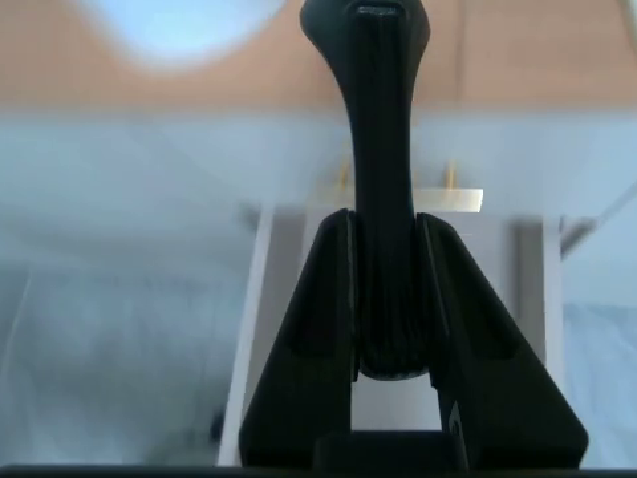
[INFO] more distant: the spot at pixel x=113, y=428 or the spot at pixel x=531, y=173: The spot at pixel x=113, y=428
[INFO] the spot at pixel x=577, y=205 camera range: 35.7 cm
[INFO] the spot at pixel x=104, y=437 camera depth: 110.7 cm
